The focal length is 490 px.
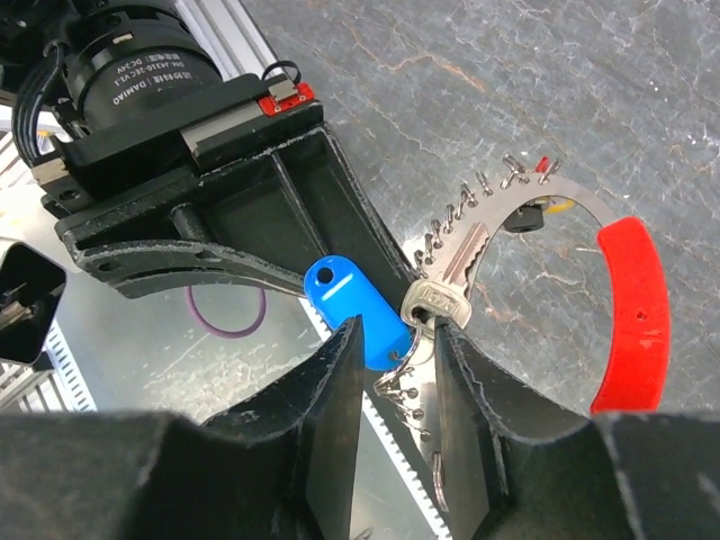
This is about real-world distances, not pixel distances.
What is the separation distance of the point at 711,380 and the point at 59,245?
0.49 m

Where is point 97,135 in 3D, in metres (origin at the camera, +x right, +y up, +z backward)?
(-0.086, 0.044, -0.167)

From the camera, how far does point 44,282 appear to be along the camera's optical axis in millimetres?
205

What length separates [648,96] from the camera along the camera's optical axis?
0.43m

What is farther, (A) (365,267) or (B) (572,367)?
(B) (572,367)

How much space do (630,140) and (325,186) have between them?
372mm

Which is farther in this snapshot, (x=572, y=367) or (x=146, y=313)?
(x=146, y=313)

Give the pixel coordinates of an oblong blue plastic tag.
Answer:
(354, 306)

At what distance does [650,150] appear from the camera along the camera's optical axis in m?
0.43

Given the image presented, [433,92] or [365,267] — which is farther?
[433,92]

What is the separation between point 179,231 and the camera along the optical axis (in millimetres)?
180

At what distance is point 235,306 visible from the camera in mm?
597

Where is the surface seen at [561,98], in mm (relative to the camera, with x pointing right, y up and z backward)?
(199, 169, -462)

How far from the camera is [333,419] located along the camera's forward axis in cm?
8.5

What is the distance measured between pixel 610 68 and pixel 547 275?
20.8 centimetres

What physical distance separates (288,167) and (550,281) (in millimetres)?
348

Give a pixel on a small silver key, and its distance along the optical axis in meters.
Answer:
(441, 298), 0.182 meters

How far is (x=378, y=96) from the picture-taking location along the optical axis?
537mm

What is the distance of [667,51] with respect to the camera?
42.6 centimetres
